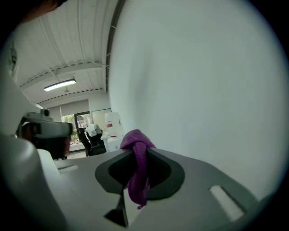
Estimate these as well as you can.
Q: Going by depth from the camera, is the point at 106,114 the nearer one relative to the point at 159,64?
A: no
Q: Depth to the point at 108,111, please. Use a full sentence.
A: The estimated depth of the point at 108,111 from the camera is 127.3 inches.
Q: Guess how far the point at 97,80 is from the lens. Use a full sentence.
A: Along the camera's viewing axis, the point at 97,80 is 97.2 inches out.
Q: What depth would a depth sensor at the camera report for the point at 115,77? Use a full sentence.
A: From the lens, the point at 115,77 is about 41.7 inches away.
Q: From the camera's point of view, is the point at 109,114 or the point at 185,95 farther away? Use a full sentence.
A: Between the point at 185,95 and the point at 109,114, the greater distance from the camera belongs to the point at 109,114.
